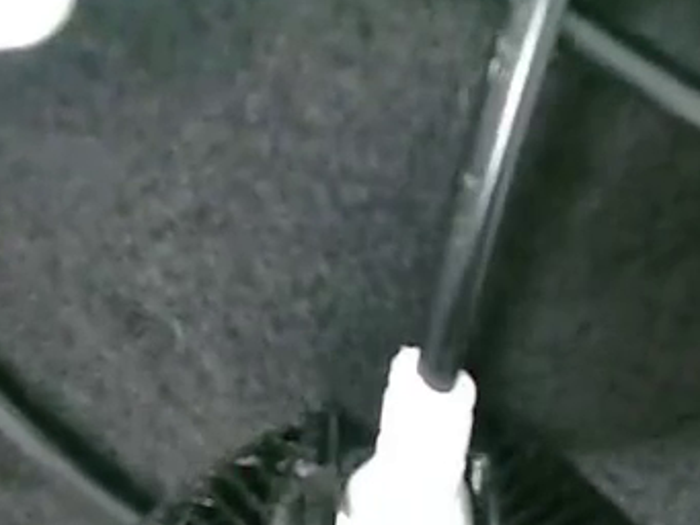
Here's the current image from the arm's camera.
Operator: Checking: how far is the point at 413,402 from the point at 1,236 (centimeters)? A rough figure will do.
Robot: 5 cm.
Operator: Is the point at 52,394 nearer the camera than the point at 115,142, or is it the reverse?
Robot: The point at 115,142.
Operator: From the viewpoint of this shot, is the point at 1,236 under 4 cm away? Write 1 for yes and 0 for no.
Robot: 0
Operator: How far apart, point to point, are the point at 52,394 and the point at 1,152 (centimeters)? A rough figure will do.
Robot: 3 cm.
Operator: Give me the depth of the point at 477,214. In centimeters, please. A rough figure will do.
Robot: 10 cm.
